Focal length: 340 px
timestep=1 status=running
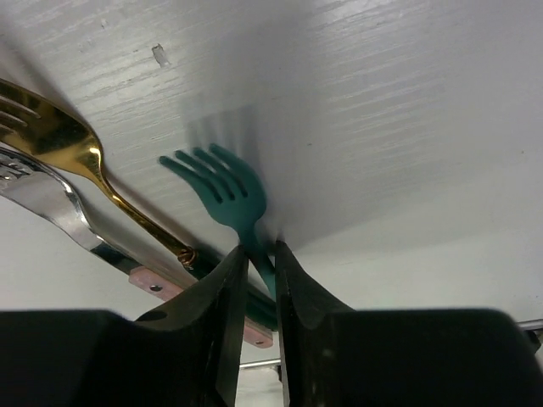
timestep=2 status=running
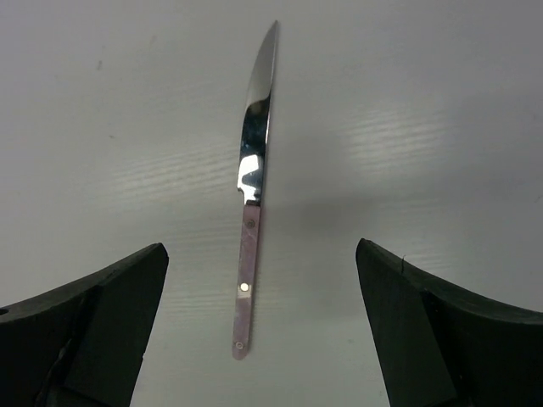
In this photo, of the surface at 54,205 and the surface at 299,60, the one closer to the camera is the surface at 299,60.
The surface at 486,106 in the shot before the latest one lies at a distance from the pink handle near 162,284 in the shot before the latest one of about 14.3 cm.
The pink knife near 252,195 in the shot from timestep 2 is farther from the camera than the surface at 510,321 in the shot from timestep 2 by 17.1 cm.
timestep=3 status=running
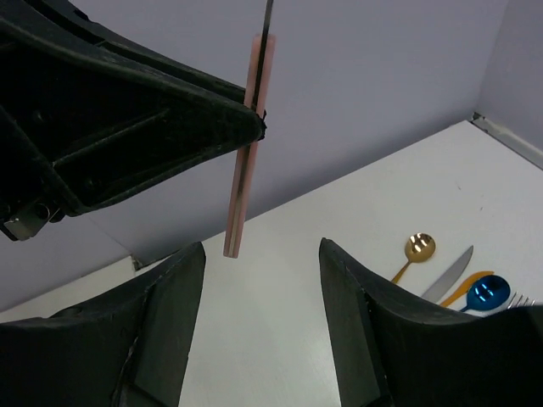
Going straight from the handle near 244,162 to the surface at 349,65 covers 43.1 cm.
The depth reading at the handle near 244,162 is 14.5 cm.
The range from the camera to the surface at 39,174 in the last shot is 12.2 cm.
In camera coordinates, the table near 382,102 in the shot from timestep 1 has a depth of 9.8 cm.
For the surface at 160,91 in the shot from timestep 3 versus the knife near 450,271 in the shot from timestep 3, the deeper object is the knife near 450,271 in the shot from timestep 3.
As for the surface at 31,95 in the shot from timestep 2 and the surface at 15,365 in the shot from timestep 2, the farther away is the surface at 31,95 in the shot from timestep 2.
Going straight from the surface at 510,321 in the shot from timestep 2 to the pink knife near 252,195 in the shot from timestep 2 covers 18.2 cm.
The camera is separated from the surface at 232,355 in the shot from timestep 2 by 25.0 cm.
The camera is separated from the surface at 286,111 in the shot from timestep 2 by 22.2 cm.
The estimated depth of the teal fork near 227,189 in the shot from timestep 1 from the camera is 11.5 cm.
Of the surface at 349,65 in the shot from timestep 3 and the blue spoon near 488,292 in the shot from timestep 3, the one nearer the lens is the blue spoon near 488,292 in the shot from timestep 3.
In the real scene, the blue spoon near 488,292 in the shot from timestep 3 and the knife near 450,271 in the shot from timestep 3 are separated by 5.6 cm, point to point.
